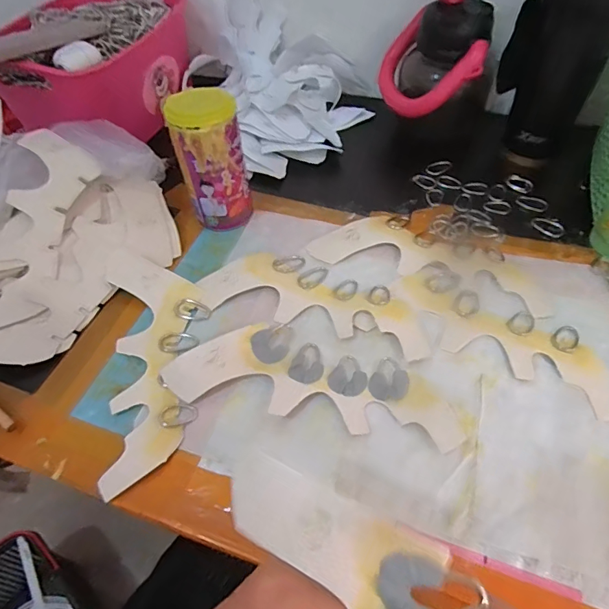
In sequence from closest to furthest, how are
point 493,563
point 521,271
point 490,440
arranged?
point 493,563 → point 490,440 → point 521,271

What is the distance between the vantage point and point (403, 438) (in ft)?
1.076

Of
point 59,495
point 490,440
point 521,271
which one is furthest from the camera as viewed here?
point 59,495

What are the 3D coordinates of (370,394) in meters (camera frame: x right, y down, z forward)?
(0.052, 0.071, 0.351)

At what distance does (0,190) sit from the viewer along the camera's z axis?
1.410 ft

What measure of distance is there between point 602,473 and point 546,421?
0.047m

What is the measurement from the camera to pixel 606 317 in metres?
0.386

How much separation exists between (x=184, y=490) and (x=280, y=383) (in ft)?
0.342

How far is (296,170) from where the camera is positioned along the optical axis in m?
0.556

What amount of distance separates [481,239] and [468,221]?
2.8cm

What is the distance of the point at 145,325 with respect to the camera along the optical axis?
413 mm

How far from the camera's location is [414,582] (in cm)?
17.3

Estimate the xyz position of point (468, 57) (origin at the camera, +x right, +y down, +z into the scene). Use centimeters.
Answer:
(17.5, -26.2, 47.0)

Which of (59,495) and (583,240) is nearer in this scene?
(583,240)

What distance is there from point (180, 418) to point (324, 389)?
0.118 m

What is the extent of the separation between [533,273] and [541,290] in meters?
0.021

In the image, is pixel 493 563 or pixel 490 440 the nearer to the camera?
pixel 493 563

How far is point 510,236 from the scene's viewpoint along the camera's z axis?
0.456 metres

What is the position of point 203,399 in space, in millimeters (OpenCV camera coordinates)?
(-82, 77, 359)

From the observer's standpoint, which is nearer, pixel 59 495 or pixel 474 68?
pixel 474 68

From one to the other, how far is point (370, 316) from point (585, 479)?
0.643ft

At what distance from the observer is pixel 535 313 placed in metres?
0.390

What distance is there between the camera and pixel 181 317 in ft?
1.364
